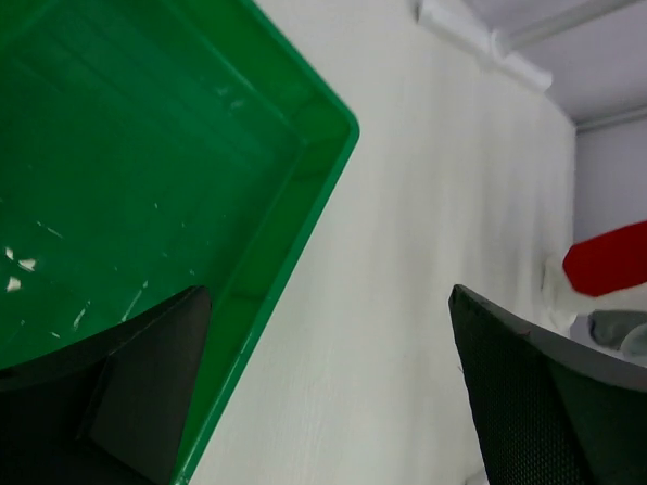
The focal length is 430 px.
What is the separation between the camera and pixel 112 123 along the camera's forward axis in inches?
11.85

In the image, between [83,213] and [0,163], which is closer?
[0,163]

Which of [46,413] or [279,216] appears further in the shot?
[279,216]

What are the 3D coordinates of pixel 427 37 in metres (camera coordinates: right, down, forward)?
(0.139, -0.276, 0.566)

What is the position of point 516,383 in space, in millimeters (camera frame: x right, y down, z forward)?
(44, 32, 95)

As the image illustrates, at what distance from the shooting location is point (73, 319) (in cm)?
27.8

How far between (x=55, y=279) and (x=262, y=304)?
5.35 inches

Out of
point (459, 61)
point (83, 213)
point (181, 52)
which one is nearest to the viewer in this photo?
point (83, 213)

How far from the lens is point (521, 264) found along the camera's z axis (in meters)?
0.693

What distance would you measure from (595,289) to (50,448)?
69.5 centimetres

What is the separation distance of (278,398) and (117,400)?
30.9cm

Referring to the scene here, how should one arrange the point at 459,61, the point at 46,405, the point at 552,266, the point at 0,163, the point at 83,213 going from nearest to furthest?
the point at 46,405
the point at 0,163
the point at 83,213
the point at 459,61
the point at 552,266

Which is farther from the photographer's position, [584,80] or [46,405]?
[584,80]

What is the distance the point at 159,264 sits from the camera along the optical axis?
0.316m

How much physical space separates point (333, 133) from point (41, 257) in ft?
0.818

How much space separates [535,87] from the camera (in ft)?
2.482

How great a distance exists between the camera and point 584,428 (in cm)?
7.0

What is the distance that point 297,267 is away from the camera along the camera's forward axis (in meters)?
0.401

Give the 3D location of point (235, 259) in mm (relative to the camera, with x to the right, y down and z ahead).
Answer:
(-74, 15, 356)

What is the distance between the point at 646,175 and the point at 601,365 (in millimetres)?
951

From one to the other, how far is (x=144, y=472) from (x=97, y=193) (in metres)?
0.241

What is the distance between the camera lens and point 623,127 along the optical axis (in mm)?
870

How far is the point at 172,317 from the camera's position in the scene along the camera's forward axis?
0.116m
